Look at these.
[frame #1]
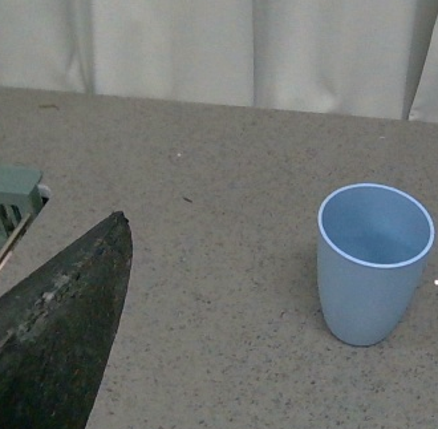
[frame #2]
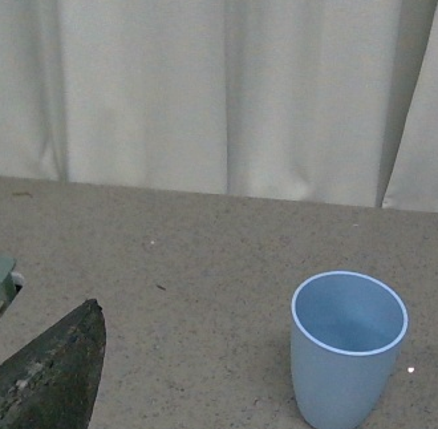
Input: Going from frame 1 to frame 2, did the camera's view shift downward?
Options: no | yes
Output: no
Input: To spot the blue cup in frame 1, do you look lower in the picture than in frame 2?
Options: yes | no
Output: no
